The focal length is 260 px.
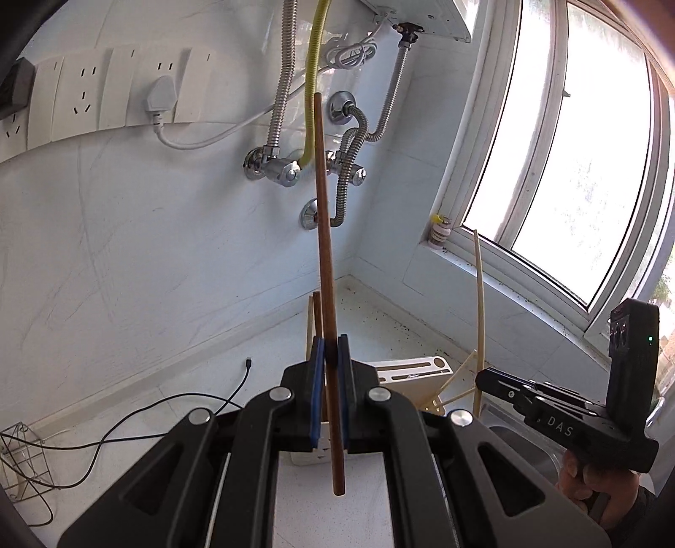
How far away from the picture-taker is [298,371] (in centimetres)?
9.9

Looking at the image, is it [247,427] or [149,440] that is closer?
[247,427]

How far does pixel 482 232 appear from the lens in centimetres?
58.2

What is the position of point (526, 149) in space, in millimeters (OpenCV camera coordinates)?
(469, -325, 435)

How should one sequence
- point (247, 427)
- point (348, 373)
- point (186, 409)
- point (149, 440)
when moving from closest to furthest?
point (247, 427) → point (348, 373) → point (149, 440) → point (186, 409)

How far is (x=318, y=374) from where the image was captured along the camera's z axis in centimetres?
9.6

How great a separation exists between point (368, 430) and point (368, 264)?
65.1 centimetres

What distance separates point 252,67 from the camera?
22.1 centimetres

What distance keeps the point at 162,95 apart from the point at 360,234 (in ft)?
1.88

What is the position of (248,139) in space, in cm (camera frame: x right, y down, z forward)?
(-11.3, -19.0, 29.1)

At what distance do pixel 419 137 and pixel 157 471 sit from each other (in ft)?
2.13

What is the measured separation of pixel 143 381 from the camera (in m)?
0.33

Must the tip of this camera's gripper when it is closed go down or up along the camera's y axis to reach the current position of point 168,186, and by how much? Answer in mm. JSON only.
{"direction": "up", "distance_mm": 148}

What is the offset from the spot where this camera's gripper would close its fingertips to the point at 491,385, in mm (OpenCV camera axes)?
(133, 51, 45)

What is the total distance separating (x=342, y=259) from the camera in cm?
68.1

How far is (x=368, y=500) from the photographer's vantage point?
28.8 centimetres

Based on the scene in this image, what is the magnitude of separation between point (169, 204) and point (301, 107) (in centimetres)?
23.0

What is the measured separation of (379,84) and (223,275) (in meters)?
0.47

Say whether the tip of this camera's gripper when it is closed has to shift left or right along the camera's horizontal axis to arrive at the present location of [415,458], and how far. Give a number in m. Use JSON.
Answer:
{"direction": "right", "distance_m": 0.021}

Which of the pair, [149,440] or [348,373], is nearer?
[348,373]

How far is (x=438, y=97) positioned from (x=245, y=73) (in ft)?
1.44

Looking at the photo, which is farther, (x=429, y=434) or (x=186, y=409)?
(x=186, y=409)

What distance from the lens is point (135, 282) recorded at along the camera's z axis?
26.6 cm

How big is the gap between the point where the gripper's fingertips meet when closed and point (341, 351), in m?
0.02

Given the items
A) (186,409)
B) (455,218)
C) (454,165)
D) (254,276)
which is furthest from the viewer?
(455,218)

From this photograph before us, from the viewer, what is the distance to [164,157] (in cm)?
21.8

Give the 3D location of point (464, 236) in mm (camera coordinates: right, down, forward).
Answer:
(328, -117, 586)
